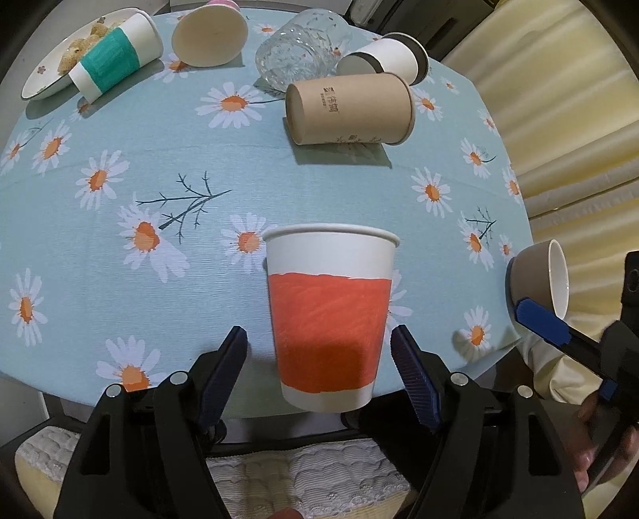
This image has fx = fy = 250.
Identify whichever of the surface at (487, 142) and the surface at (402, 119) lies farther from the camera.
[A] the surface at (487, 142)
[B] the surface at (402, 119)
-> A
How far away from the viewer does the surface at (381, 259) sit?
[A] 2.8 inches
[B] 4.5 inches
[C] 7.1 inches
-> B
What depth would a depth sensor at the camera report for the surface at (239, 76)?
[A] 7.0 inches
[B] 3.4 inches
[C] 14.5 inches
[D] 1.7 inches
-> A
